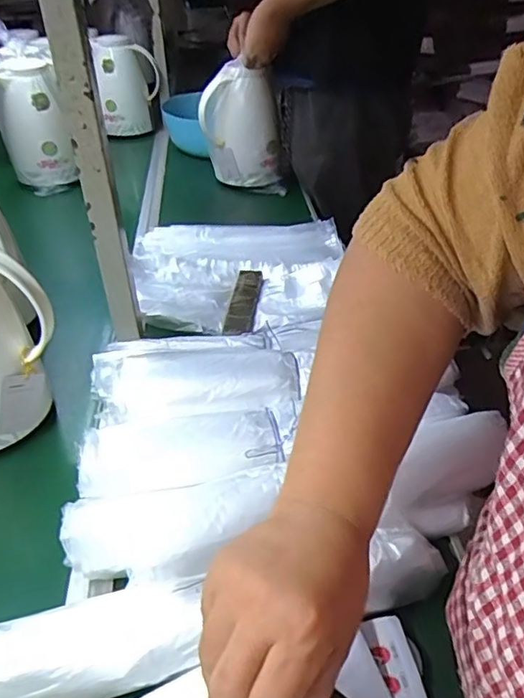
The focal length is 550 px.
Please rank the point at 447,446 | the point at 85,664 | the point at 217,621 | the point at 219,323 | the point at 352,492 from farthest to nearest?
the point at 219,323 → the point at 447,446 → the point at 85,664 → the point at 352,492 → the point at 217,621

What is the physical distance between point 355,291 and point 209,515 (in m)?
0.237

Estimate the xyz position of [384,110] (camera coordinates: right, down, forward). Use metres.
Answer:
(0.298, -0.580, 1.323)

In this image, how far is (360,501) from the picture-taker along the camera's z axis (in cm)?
29.0

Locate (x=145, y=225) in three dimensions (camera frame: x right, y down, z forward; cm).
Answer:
(-29.0, -30.8, 138.6)

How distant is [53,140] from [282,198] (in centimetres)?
54.1

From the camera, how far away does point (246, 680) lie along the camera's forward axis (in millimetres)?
236

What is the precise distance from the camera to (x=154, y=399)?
57.7 cm

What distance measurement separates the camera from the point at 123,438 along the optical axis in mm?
531

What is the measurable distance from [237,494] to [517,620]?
26.4cm

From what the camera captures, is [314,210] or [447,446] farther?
[314,210]

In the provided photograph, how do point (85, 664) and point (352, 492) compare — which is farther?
point (85, 664)

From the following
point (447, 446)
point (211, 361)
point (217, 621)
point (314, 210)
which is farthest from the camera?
point (314, 210)

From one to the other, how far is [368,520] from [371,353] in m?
0.093

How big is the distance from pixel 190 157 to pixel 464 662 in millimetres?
1405

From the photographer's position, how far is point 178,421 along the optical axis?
21.43 inches

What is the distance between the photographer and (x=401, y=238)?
32.6 cm

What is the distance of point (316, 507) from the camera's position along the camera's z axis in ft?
0.938

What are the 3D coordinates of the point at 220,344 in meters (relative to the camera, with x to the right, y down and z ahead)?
(-0.049, -0.005, 0.651)

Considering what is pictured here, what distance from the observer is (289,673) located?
9.05 inches

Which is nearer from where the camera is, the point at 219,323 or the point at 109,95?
the point at 219,323

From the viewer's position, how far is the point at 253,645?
0.237 m

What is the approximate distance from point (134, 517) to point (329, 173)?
97.6 centimetres
